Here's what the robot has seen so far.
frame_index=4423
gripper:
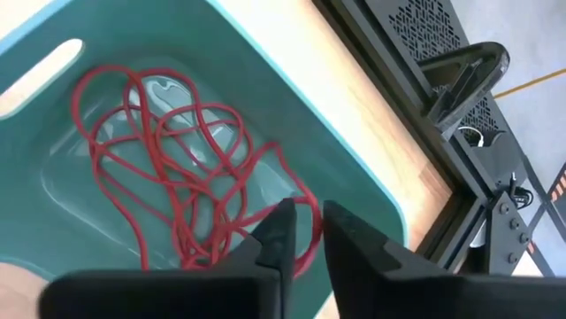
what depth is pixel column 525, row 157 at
~67.3 in

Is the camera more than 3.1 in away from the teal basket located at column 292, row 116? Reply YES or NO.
YES

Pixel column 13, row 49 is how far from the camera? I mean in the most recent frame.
~2.8 in

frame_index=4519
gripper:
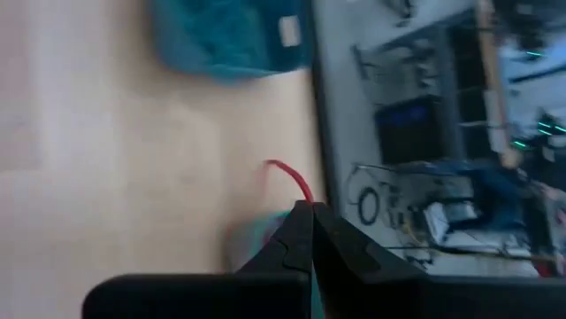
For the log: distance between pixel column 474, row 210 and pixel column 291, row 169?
~115.4 in

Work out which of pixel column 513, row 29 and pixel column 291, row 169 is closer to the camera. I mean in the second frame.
pixel column 291, row 169

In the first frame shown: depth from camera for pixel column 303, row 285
~5.8 in

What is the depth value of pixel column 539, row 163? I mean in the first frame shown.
~69.7 in

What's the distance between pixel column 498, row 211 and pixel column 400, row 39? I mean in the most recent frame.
~69.9 in

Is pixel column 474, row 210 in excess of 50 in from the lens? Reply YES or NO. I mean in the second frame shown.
YES

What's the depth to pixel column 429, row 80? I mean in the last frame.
~99.1 in

